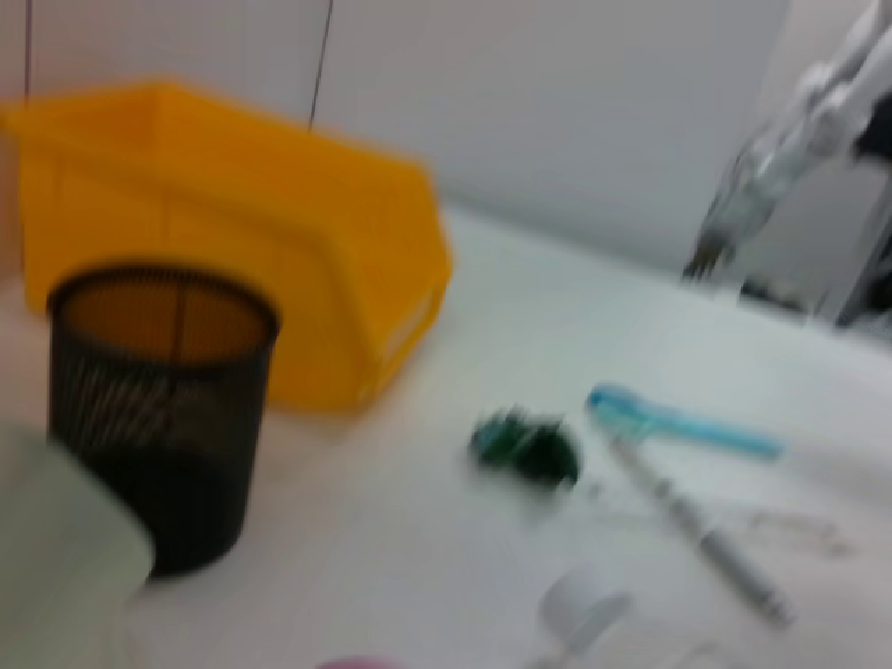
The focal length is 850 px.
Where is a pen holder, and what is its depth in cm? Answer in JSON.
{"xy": [160, 404], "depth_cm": 29.3}
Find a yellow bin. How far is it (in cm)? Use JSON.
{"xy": [236, 208], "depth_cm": 39.9}
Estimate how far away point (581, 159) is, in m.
0.81
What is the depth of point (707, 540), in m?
0.43
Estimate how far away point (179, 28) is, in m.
0.59
